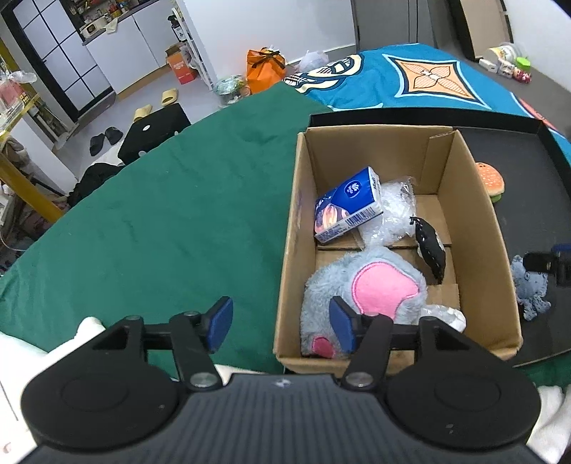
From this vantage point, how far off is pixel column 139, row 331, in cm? Approximately 7.9 cm.
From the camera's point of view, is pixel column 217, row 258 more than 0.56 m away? no
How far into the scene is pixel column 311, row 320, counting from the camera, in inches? The camera is 6.7 in from pixel column 311, row 320.
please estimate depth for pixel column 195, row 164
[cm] It's roughly 40.6 cm from the lens.
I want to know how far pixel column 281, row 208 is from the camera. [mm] Pixel column 281, row 208 sits about 322 mm away.
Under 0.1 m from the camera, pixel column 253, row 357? no
